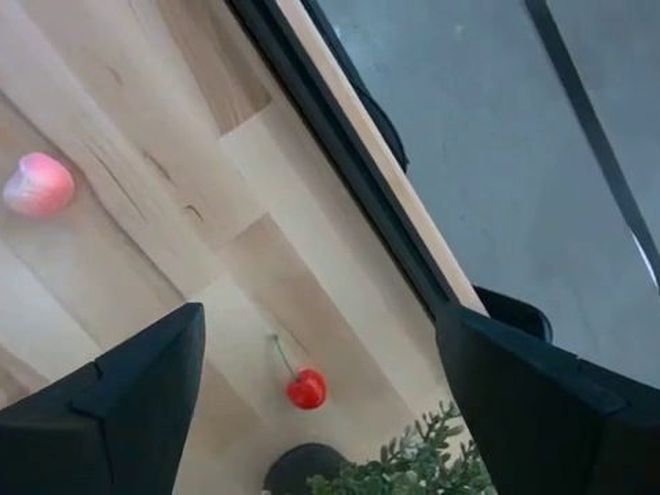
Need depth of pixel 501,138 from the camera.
146.6 centimeters.
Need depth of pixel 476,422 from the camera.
9.3 centimeters.
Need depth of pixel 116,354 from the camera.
7.4 centimeters.
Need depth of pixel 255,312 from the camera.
29.4 centimeters.
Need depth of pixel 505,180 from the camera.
149.1 centimeters.
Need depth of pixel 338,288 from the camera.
31.6 centimeters.
